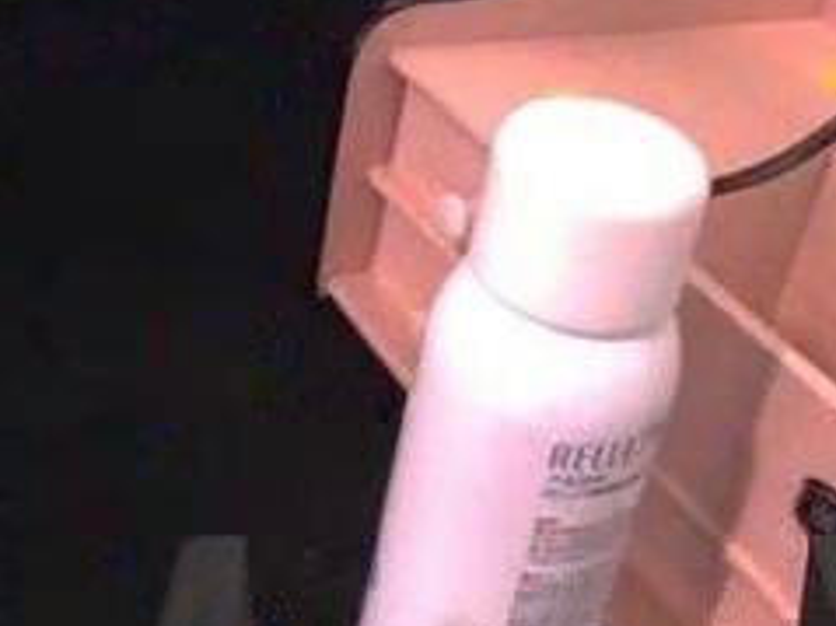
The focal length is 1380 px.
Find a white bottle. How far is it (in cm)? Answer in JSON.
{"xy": [529, 459], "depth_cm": 22.1}
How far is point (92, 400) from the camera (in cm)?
35.8
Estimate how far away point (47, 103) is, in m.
0.493
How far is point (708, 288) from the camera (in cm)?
29.4
